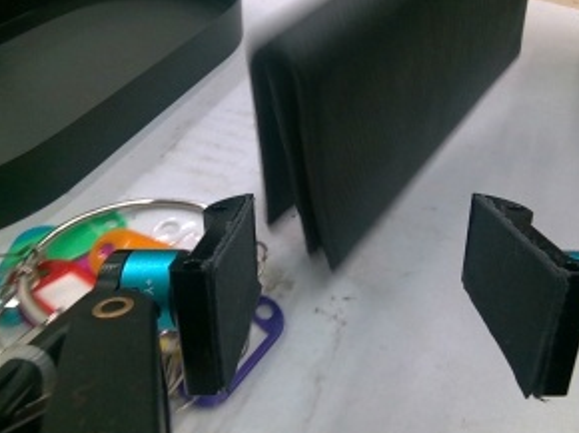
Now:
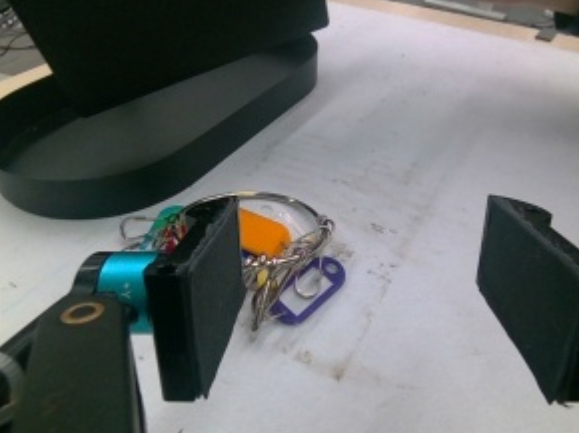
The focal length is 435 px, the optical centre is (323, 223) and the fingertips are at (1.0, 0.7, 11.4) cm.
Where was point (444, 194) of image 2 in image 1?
[408, 189]
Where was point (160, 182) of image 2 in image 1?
[25, 186]
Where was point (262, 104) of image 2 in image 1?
[175, 66]
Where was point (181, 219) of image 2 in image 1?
[41, 255]
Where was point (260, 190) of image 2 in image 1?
[163, 196]
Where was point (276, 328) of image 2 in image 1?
[187, 416]
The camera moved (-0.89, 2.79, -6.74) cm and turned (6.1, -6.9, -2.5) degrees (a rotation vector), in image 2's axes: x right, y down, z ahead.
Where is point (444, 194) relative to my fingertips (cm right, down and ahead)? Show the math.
Match in image 1: (408, 189)
Lens distortion: small
Without the rotation = (408, 189) rotated by (-6.1, 6.9, 2.5) degrees = (464, 240)
Parallax in y = 240 - 194 = 46 px
Pixels from centre = 240 - 223 = 17 px
Depth = (focal length × move down - pixels from centre × move ahead) / parallax = (435 × 2.79 - 17 × (-6.74)) / 46 = (1213.65 - (-114.58)) / 46 = 1328.23 / 46 = 28.9 cm
Right of the camera = (x - centre x) × depth / focal length = (444 - 323) × 28.9 / 435 = 8.0 cm
Down from the camera = (y - centre y) × depth / focal length = (194 - 223) × 28.9 / 435 = -1.9 cm
From the fingertips = (right, down, depth) - fingertips = (8.0, -1.9, 28.9) - (1.0, 0.7, 11.4) = (7.0, -2.6, 17.5) cm
Would the fingertips close on that exact spot? no
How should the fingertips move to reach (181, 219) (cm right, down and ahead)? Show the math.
Match in image 1: (41, 255)
Lens distortion: small
Without the rotation = (41, 255) rotated by (-6.1, 6.9, 2.5) degrees = (106, 288)
Parallax in x = 106 - 181 = -75 px
Pixels from centre = 106 - 323 = -217 px
Depth = (focal length × move right - pixels from centre × move ahead) / parallax = (435 × (-0.89) - (-217) × (-6.74)) / (-75) = (-387.15 - 1462.58) / (-75) = -1849.73 / (-75) = 24.7 cm
Right of the camera = (x - centre x) × depth / focal length = (181 - 323) × 24.7 / 435 = -8.1 cm
Down from the camera = (y - centre y) × depth / focal length = (219 - 223) × 24.7 / 435 = -0.2 cm
From the fingertips = (right, down, depth) - fingertips = (-8.1, -0.2, 24.7) - (1.0, 0.7, 11.4) = (-9.1, -0.9, 13.3) cm
Would the fingertips close on that exact spot? no
